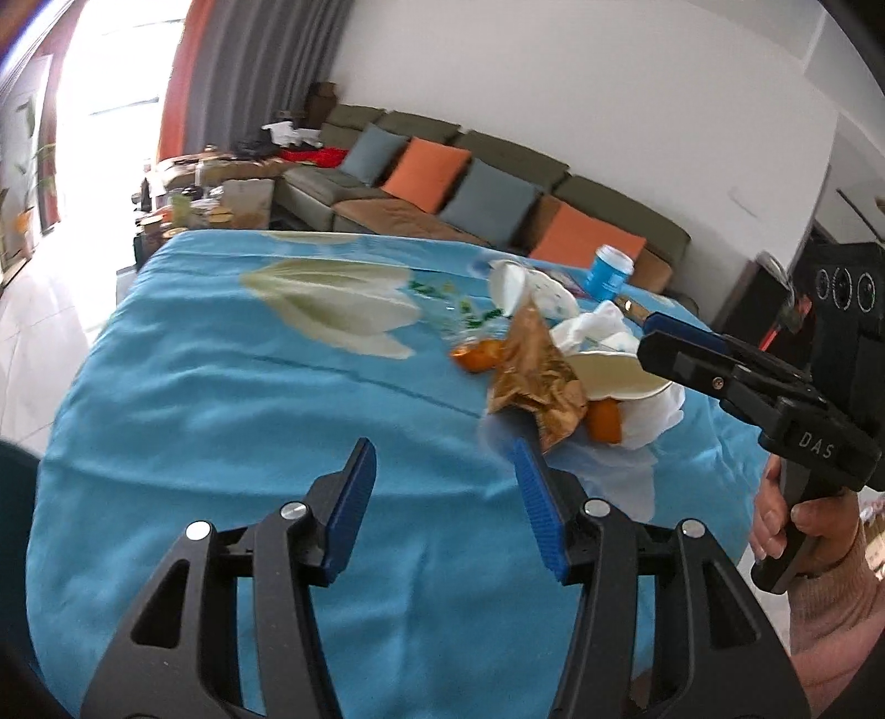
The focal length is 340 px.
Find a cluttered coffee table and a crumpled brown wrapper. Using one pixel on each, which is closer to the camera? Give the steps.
Cluttered coffee table: at (205, 205), depth ≈ 77.8 cm
Crumpled brown wrapper: at (534, 371), depth ≈ 20.5 cm
Comparison: 20.5 < 77.8
Closer: crumpled brown wrapper
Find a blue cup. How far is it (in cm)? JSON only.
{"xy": [609, 271], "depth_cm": 42.9}
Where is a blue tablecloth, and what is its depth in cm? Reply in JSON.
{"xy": [222, 399], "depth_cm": 15.5}
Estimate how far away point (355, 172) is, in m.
1.901
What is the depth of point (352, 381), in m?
0.197
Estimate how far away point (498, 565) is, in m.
0.134
